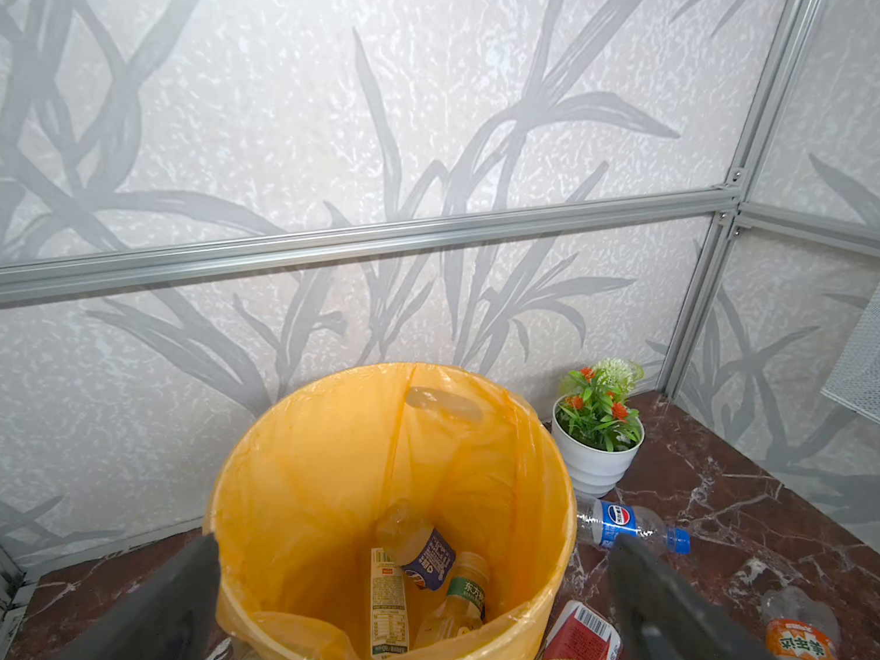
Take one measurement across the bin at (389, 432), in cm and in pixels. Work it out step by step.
Actual size ≈ 24.3 cm
Edge pixels: (205, 524), (575, 524)
Size in pixels = 575 - 205 = 370 px
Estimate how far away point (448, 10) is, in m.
0.44
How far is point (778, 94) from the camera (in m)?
0.60
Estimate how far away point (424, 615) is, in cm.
44.1
